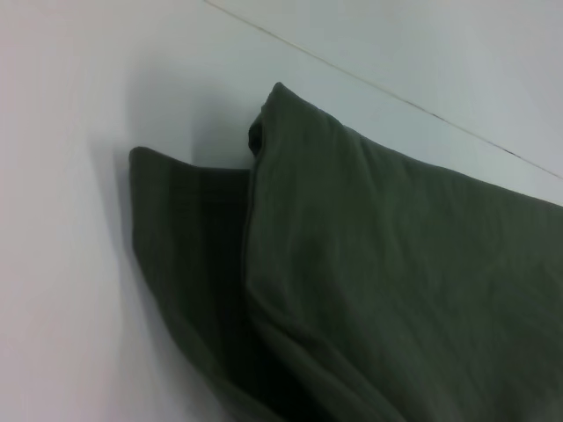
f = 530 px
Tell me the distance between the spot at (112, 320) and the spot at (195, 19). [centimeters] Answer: 17.9 cm.
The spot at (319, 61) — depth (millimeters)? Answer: 358 mm.
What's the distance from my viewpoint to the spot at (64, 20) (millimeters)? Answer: 244 mm.
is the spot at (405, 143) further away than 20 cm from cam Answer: Yes.
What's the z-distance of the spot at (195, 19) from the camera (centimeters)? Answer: 30.0 cm.
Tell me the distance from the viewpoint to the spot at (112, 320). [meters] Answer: 0.198 m.
